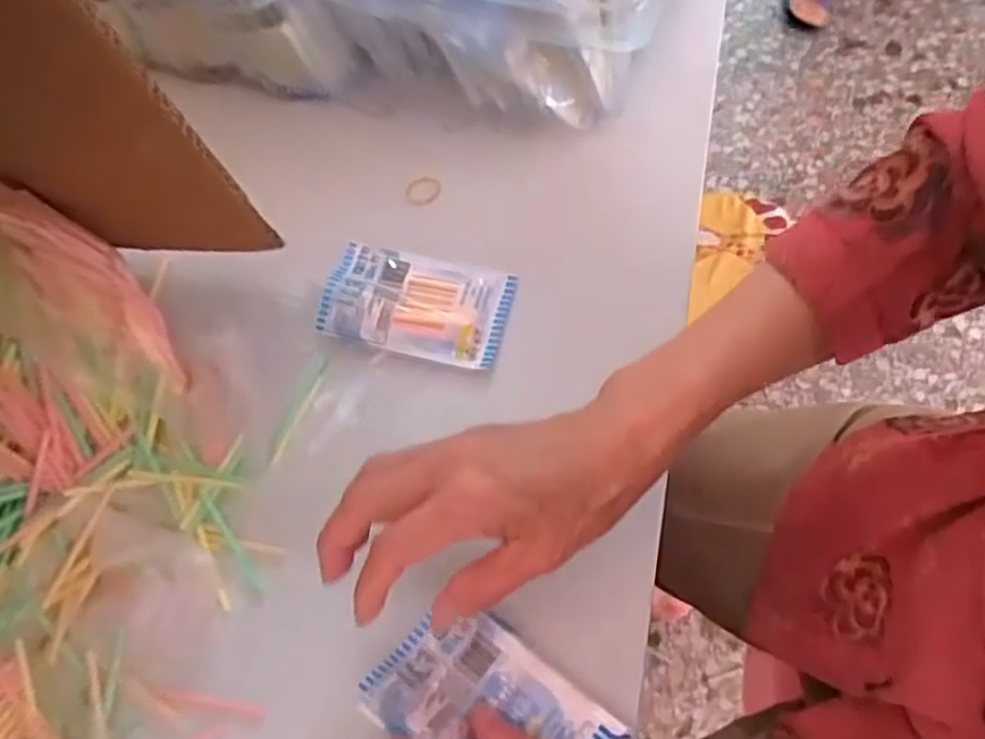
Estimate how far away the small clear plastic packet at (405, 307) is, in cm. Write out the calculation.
Edge pixels: (323, 289), (506, 327)
True size: about 10.8 cm
Size in pixels = sqrt((506 - 323)^2 + (327 - 289)^2) = 187 px
Focal length: about 790 px
Depth = focal length * true size / size in pixels = 790 * 10.8 / 187 = 45.6 cm
